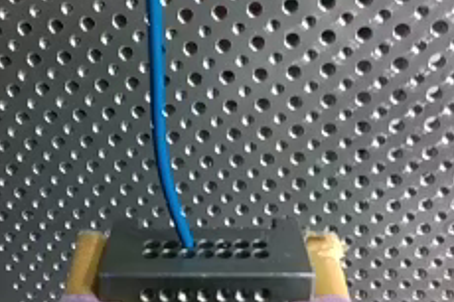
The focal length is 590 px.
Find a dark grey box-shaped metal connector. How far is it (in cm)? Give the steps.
Position in the image: (233, 277)
Edges: (99, 268), (310, 268)
Size in pixels = 310 - 99 = 211 px
Real size ≈ 4.1 cm
Depth = focal length × real size / size in pixels = 590 × 4.1 / 211 = 11.5 cm
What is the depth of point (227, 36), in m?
0.351
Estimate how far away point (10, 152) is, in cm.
41.7
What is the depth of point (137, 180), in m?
0.416
